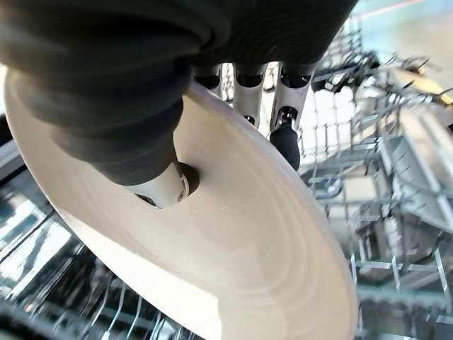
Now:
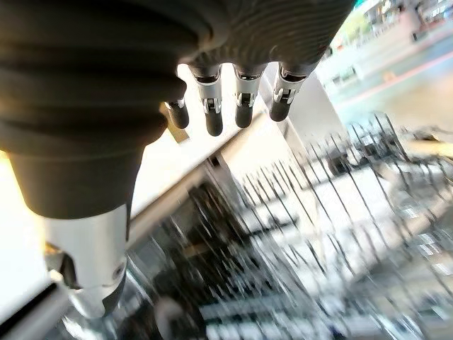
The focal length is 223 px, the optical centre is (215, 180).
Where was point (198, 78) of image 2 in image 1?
on the gripper
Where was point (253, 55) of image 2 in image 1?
on the gripper
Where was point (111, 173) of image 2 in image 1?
on the gripper
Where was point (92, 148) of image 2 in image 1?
on the gripper
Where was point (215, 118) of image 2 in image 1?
moved
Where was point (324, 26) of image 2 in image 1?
on the gripper
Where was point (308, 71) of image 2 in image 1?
on the gripper
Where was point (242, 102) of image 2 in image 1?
moved
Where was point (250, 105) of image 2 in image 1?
moved
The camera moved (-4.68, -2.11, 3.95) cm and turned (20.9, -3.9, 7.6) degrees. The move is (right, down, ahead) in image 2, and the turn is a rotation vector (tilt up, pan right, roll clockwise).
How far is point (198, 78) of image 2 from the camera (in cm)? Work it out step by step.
Match in image 1: it moves with the camera, so can't triangulate
Estimated depth ≈ 13.8 cm
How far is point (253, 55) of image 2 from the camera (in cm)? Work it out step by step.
Match in image 1: it moves with the camera, so can't triangulate
Estimated depth ≈ 8.8 cm
